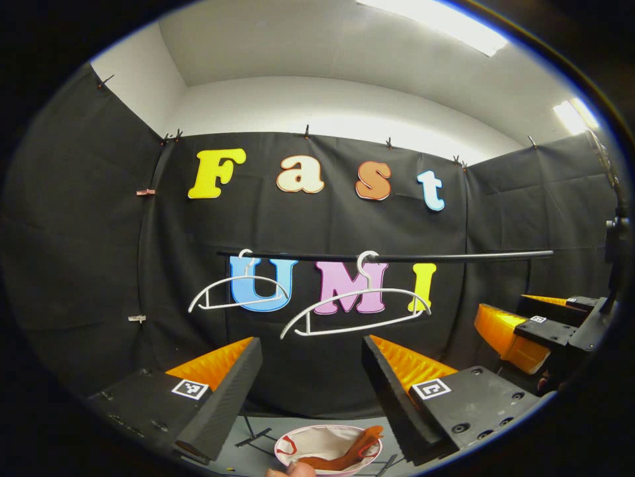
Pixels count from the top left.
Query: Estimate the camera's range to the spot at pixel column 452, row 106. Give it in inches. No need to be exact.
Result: 63
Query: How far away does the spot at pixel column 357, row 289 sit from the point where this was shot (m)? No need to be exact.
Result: 0.94
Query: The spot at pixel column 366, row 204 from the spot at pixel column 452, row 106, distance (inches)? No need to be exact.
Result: 83
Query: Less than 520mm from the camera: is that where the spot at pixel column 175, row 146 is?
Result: no
